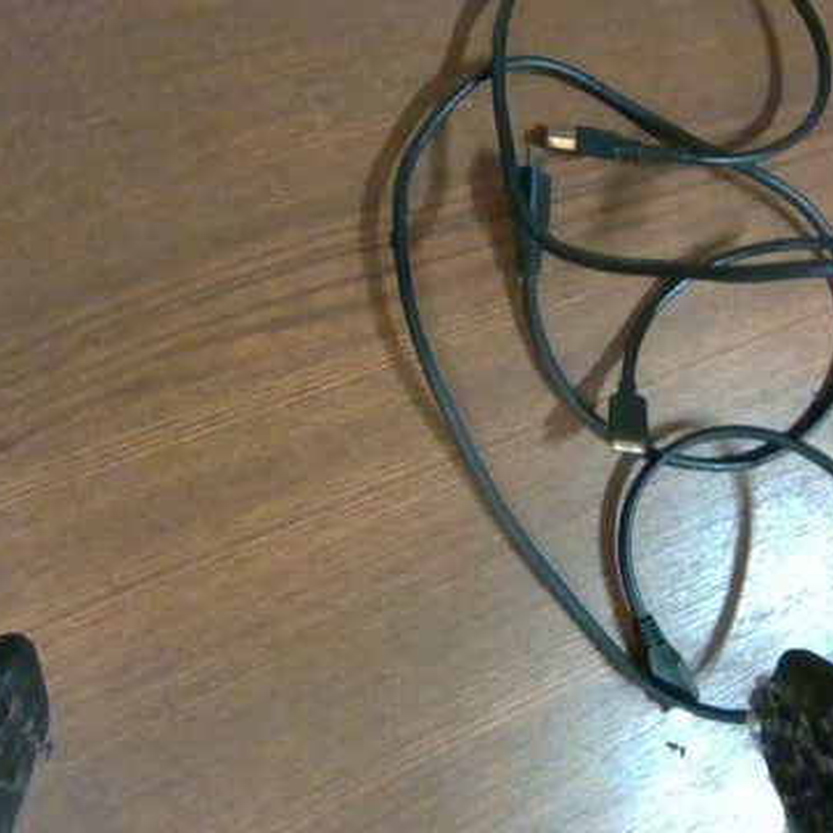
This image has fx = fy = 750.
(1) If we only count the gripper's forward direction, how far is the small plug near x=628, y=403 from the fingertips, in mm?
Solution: 220 mm.
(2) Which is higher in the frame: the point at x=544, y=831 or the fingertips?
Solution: The fingertips.
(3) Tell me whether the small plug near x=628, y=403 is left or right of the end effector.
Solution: Right.
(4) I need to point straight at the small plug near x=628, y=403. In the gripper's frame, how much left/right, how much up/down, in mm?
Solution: Right: 89 mm; down: 63 mm.
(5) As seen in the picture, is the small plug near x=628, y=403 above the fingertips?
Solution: Yes.
